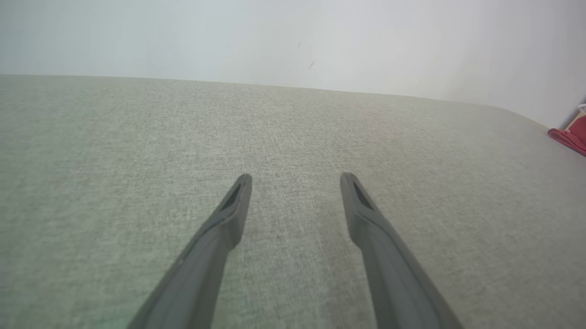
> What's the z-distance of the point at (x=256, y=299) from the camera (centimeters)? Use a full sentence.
The estimated depth of the point at (x=256, y=299) from the camera is 8.1 cm.
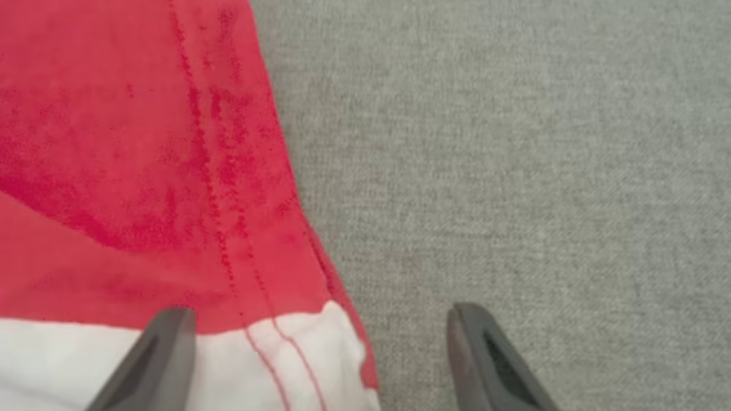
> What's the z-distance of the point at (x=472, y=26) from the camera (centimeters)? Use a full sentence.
The estimated depth of the point at (x=472, y=26) from the camera is 20.2 cm.
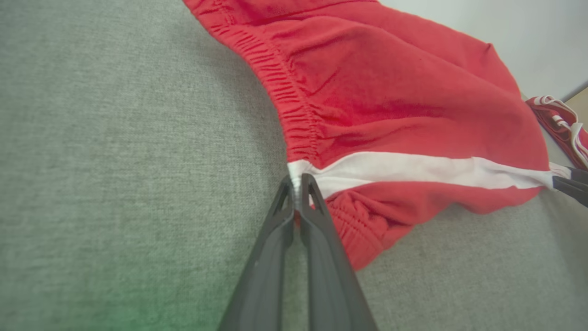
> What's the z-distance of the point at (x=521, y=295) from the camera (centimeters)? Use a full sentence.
The estimated depth of the point at (x=521, y=295) from the camera is 14.0 cm.
